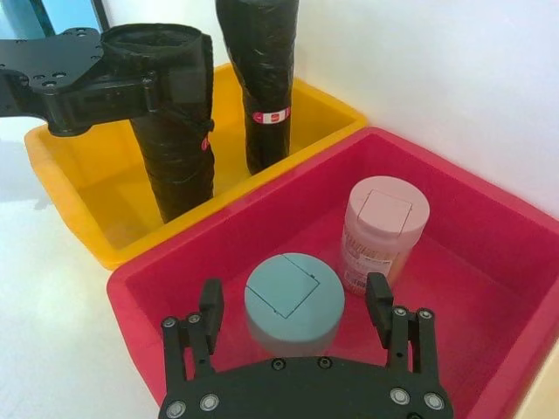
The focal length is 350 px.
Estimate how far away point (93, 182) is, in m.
0.34
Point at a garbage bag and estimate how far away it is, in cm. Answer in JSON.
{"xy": [178, 165], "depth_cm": 22.6}
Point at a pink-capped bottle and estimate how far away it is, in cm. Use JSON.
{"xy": [383, 227], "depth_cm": 19.8}
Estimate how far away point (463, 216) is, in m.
0.26
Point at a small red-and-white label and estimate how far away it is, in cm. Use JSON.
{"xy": [270, 116], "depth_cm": 28.6}
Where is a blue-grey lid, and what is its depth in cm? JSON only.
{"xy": [292, 320], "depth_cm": 15.5}
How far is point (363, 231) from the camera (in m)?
0.20
